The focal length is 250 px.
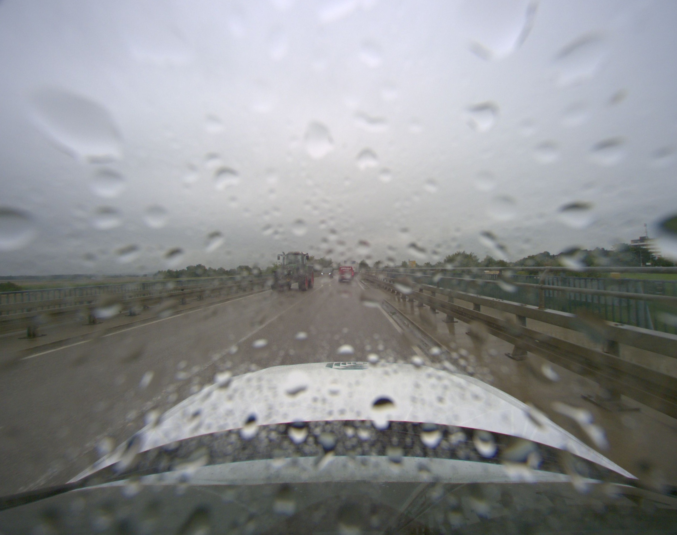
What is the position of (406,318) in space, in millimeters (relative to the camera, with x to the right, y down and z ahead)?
(1845, 1514, 7357)

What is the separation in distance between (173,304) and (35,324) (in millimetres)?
5229

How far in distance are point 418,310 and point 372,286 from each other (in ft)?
37.5

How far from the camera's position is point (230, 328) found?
6364 mm

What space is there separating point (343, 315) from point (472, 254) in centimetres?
7117

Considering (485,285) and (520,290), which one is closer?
(520,290)

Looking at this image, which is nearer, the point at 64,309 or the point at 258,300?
the point at 64,309

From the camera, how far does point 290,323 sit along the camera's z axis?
6.93 m

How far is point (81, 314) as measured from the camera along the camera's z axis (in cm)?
660

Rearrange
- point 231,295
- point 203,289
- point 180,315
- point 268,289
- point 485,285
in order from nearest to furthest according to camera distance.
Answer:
point 180,315 → point 485,285 → point 203,289 → point 231,295 → point 268,289

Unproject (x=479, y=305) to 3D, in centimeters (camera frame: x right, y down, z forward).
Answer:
(281, 80, 523)

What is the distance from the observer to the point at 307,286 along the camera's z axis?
61.7 feet

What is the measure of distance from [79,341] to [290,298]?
804cm

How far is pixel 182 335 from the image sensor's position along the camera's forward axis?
591 centimetres

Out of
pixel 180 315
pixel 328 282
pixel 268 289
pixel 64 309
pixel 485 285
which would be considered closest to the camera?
pixel 64 309

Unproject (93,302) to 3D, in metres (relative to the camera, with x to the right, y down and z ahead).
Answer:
(-6.81, 0.99, 6.92)

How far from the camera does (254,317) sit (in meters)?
7.95

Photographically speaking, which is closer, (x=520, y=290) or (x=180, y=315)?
(x=520, y=290)

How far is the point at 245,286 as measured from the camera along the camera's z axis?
17.4 m

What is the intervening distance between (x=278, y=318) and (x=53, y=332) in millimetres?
5263

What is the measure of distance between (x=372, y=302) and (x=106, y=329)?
336 inches

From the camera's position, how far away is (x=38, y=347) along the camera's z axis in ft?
16.7

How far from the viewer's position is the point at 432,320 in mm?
6687
